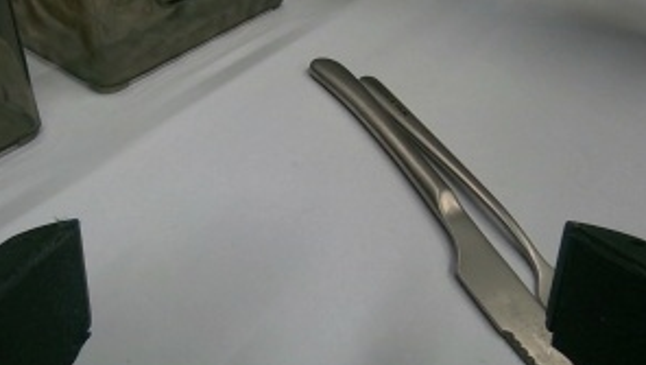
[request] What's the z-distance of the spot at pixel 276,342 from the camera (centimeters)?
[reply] 14.3 cm
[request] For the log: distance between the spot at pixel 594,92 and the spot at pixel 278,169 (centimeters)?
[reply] 21.2 cm
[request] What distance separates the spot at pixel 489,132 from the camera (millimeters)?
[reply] 250 mm
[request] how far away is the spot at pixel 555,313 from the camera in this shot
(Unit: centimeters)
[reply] 8.7 cm
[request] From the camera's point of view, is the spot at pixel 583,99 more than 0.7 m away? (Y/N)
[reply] N
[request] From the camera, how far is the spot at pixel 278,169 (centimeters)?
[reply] 19.9 cm
